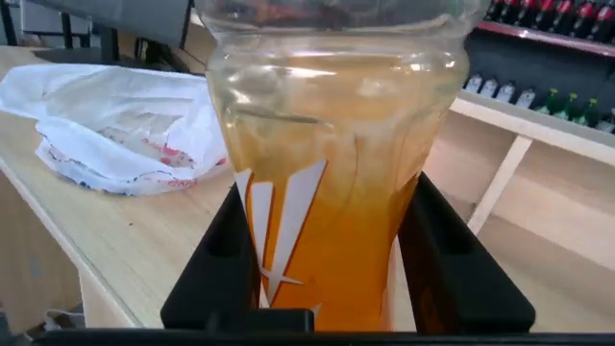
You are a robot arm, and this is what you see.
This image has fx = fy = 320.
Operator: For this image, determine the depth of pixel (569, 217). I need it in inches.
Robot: about 18.6 in
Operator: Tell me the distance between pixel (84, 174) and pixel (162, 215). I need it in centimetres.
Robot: about 10.9 cm
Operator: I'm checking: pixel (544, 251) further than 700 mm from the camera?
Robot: no
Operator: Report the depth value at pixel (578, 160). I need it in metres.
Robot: about 0.449 m
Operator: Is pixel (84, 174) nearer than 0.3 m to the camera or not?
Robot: no
